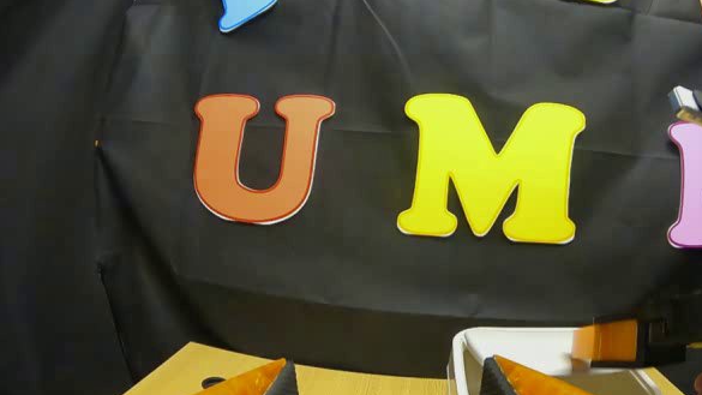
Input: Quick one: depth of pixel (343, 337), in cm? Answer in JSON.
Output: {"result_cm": 68.0}
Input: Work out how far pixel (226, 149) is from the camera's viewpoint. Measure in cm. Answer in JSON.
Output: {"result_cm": 71.5}
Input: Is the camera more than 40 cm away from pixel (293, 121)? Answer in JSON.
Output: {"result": true}
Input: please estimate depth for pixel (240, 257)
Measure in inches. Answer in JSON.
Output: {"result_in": 27.9}
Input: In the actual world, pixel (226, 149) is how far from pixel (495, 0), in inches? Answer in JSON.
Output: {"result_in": 24.9}
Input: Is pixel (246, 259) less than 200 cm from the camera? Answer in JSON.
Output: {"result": true}
